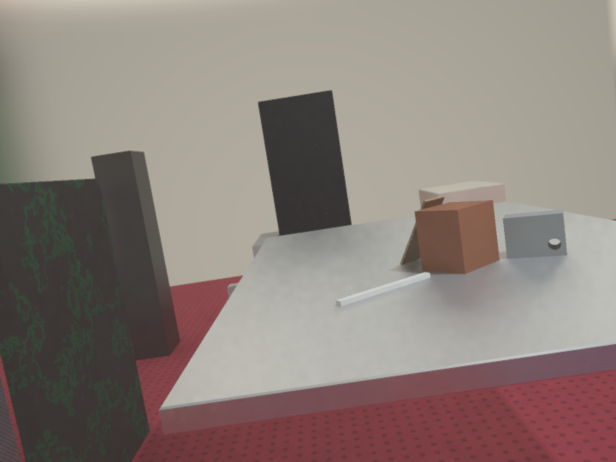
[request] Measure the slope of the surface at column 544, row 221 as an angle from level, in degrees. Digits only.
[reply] 90
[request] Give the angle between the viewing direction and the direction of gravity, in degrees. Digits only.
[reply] 83
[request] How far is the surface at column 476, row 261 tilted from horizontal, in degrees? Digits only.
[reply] 90
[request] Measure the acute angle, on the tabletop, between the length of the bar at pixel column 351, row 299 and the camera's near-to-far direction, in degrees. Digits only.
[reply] 60
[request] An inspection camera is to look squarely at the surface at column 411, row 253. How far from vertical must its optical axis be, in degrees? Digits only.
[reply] 57
